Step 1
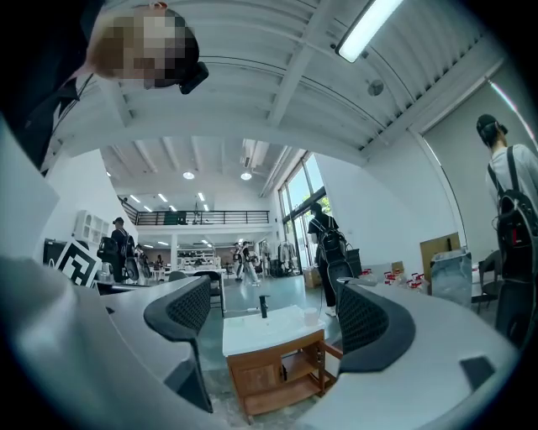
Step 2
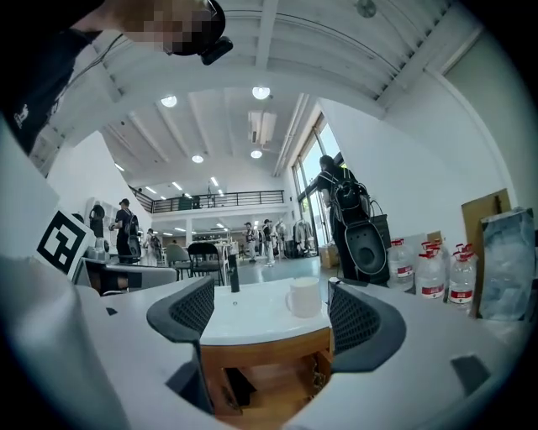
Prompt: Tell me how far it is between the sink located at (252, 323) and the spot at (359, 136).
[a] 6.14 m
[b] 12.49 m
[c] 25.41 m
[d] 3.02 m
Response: [d]

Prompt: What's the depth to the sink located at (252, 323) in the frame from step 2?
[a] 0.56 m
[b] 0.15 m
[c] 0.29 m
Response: [c]

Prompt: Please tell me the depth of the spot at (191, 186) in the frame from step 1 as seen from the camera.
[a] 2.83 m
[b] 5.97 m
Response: [b]

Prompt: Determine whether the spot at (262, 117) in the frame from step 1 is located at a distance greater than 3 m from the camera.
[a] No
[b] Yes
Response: [a]

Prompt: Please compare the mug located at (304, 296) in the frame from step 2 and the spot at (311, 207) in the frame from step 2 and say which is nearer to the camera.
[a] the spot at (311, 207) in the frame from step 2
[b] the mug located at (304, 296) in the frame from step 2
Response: [b]

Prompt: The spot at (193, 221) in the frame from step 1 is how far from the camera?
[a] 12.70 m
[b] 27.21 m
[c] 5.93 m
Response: [c]

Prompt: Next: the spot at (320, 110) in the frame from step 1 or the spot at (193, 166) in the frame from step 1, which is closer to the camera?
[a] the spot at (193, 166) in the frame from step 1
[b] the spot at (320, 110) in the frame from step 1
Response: [b]

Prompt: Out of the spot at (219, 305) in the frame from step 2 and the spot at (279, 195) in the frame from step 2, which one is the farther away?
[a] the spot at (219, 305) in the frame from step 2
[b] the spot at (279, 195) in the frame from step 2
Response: [b]

